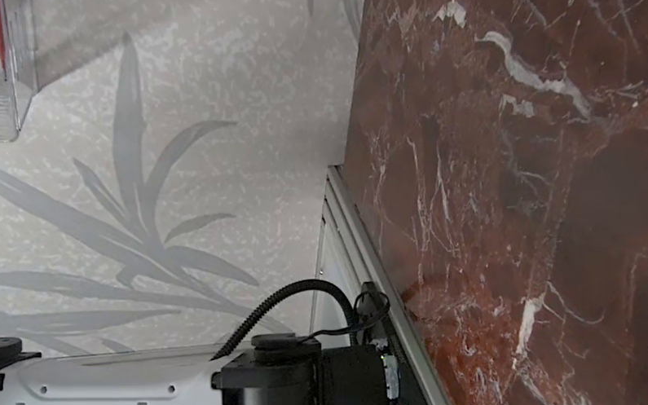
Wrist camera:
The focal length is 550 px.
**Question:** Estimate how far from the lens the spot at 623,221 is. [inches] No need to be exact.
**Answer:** 9

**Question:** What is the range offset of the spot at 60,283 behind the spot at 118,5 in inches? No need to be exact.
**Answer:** 6

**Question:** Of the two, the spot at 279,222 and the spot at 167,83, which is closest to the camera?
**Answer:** spot at 167,83

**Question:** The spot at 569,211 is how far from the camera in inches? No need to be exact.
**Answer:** 10

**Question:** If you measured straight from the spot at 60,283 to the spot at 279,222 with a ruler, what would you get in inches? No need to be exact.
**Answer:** 12

